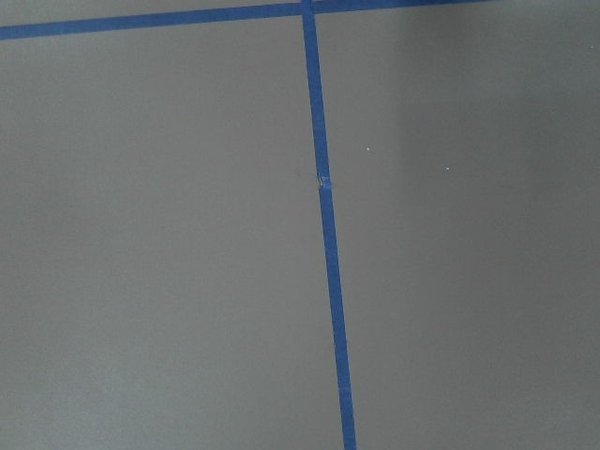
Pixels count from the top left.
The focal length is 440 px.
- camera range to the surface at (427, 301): 0.351 m
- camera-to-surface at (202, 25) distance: 0.336 m
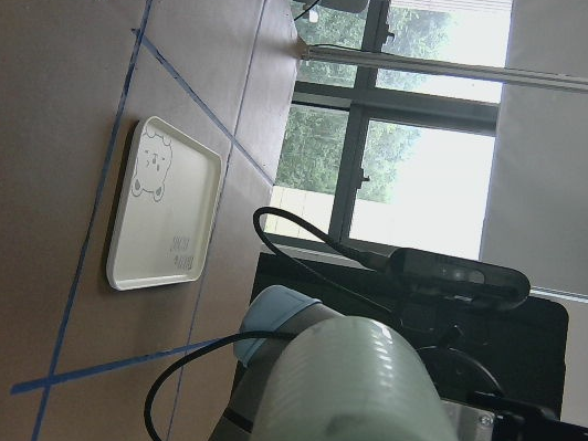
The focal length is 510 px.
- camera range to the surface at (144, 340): 0.760 m
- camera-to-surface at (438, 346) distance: 0.361 m
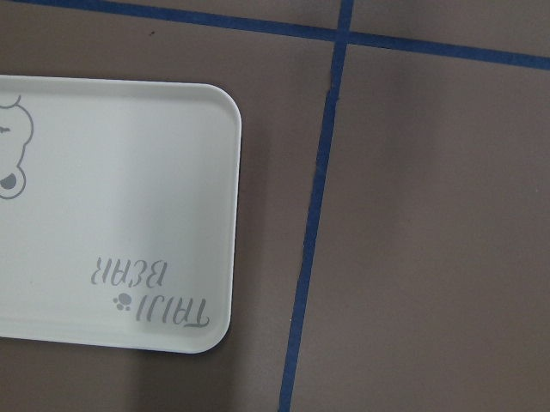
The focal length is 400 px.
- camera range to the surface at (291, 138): 0.334 m
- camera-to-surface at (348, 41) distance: 0.330 m
